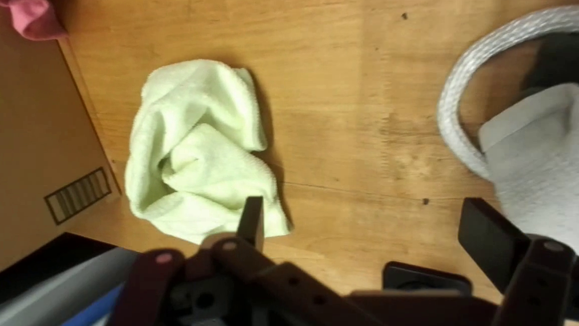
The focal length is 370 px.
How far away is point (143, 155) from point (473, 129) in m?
0.25

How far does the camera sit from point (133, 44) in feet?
1.21

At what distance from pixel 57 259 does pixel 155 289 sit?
2.670 feet

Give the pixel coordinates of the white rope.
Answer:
[473, 61]

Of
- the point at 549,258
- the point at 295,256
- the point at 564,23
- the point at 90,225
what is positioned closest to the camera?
the point at 549,258

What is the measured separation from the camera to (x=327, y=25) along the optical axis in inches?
10.77

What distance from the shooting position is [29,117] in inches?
15.25

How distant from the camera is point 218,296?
4.02 inches

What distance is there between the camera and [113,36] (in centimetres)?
37.5

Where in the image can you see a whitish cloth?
[558, 172]

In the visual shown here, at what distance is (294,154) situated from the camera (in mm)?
339

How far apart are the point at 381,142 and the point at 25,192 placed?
36.7 cm

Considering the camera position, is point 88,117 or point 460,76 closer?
point 460,76

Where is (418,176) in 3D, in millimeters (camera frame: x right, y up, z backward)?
(103, -11, -292)

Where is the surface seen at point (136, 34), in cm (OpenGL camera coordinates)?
(-14.9, 12.6, -36.0)

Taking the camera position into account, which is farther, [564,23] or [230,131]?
[230,131]

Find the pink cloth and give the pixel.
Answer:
(24,4)

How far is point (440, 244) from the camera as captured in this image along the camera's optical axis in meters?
0.31

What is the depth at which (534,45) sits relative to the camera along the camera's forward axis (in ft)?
0.72

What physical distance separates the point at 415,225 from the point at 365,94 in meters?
0.12
